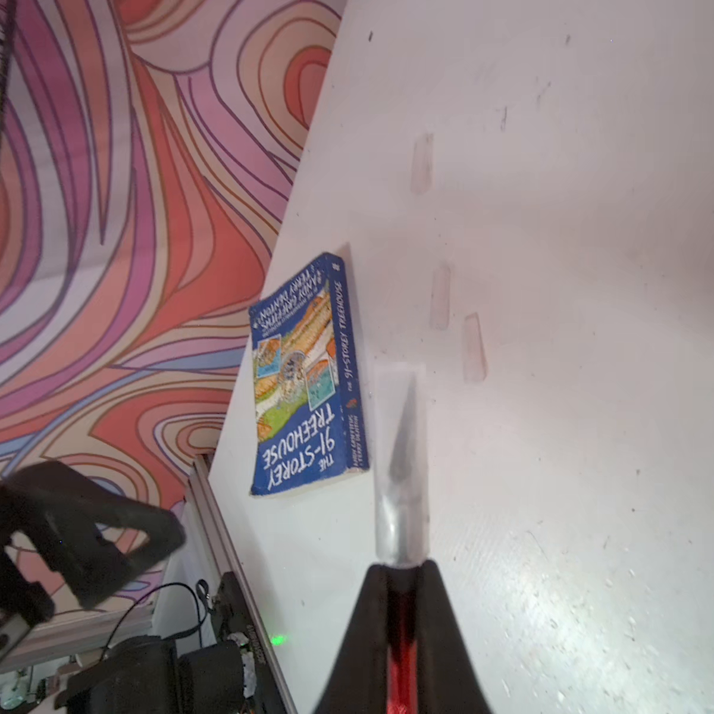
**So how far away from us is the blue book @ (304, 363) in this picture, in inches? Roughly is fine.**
15 inches.

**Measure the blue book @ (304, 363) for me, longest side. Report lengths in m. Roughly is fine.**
0.19 metres.

